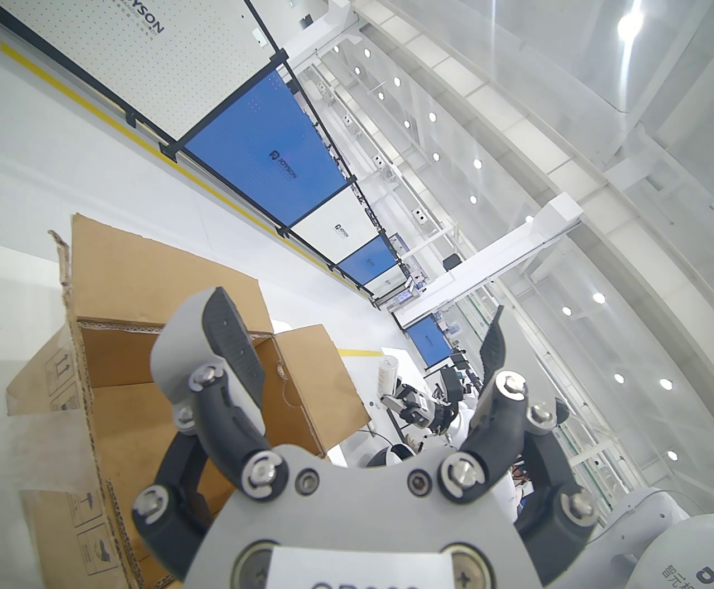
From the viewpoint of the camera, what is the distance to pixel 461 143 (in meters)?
5.903

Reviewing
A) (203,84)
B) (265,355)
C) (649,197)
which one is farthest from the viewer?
(649,197)

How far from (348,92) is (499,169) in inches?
175.95

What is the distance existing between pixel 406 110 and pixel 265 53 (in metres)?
5.895

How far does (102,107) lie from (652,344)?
7708 millimetres

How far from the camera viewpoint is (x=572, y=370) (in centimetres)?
608.5

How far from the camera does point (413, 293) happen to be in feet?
20.227

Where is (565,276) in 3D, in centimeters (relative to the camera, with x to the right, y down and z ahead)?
(421.1, -39.0, 546.9)

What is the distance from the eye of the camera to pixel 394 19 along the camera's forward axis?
18.468 feet

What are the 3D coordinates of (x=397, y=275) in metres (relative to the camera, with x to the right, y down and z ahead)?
(0.700, -0.404, 5.622)

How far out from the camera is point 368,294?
5.697m

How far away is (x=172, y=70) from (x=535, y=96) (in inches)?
221.31

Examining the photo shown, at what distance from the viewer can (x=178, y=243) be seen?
1.583 m

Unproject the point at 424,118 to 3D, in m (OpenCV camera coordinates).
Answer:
(1.436, -4.276, 6.323)

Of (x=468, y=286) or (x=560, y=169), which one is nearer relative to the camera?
(x=560, y=169)

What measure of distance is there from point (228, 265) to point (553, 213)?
507.8cm

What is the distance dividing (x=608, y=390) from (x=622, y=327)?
192.1cm

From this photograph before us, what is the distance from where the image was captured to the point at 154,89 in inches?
64.28

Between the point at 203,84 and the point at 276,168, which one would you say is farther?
the point at 276,168

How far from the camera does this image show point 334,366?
550 mm

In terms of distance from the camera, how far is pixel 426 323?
6280 millimetres

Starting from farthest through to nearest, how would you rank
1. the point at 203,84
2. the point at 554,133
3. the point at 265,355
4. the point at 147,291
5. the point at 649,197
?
1. the point at 554,133
2. the point at 649,197
3. the point at 203,84
4. the point at 265,355
5. the point at 147,291

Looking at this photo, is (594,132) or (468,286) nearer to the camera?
(594,132)
